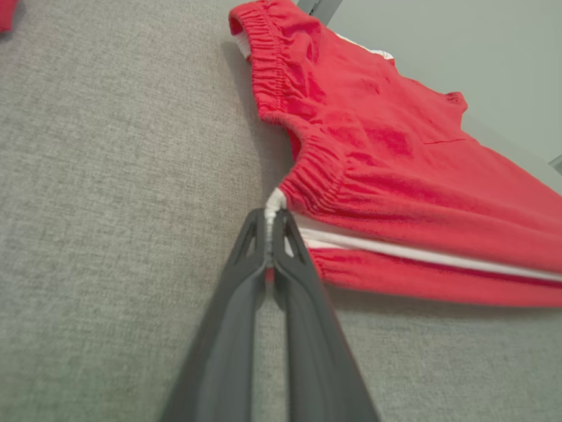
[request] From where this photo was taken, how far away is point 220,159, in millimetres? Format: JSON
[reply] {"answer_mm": 143}
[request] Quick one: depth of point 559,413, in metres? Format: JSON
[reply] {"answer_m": 0.173}
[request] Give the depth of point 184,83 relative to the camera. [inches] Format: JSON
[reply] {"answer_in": 6.3}
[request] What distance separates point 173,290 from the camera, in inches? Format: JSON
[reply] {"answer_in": 4.1}
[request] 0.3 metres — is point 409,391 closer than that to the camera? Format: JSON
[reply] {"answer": true}
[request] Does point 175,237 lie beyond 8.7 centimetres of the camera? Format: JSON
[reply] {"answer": true}
